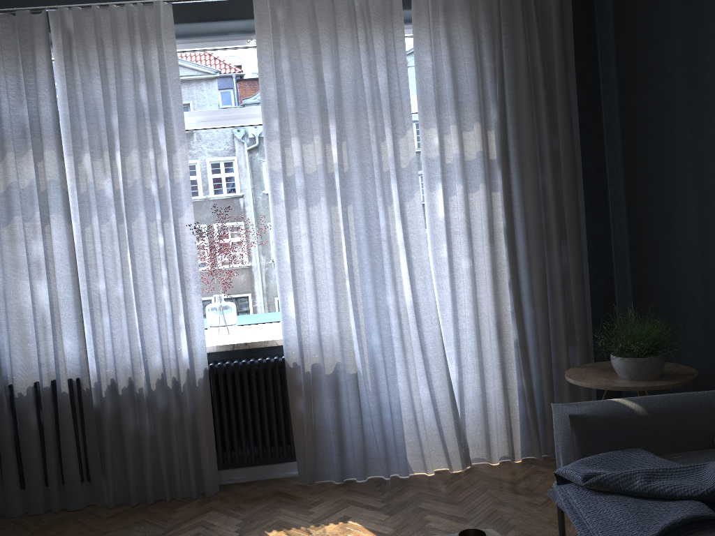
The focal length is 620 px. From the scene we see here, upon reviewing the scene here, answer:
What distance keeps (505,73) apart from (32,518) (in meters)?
3.66

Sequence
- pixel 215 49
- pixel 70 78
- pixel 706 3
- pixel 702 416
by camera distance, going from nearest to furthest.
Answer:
1. pixel 702 416
2. pixel 706 3
3. pixel 70 78
4. pixel 215 49

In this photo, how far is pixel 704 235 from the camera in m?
2.93

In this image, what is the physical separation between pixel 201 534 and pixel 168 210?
1.71 m

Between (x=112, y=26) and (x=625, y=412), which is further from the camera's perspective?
(x=112, y=26)

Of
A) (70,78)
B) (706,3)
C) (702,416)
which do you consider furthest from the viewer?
(70,78)

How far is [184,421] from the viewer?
3459mm

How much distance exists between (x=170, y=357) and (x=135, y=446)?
1.78 feet

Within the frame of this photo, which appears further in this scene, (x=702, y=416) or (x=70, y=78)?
(x=70, y=78)

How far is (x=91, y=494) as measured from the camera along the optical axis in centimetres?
354

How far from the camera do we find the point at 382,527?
9.60 feet

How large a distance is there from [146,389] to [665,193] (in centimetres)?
300

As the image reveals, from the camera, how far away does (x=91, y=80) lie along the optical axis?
11.2 feet

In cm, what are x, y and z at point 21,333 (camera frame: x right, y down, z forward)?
(-186, 31, 344)

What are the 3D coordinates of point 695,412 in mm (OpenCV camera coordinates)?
(1352, 541, 2479)

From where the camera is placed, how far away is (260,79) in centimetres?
348

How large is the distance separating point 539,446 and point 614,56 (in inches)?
91.1

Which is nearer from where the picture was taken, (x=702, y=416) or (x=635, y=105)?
(x=702, y=416)

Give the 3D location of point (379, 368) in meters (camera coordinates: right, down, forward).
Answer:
(0.13, 0.52, 3.57)

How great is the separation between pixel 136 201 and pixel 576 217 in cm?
251

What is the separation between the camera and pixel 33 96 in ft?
11.0

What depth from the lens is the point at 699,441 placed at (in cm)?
245

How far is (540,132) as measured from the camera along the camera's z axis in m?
3.59
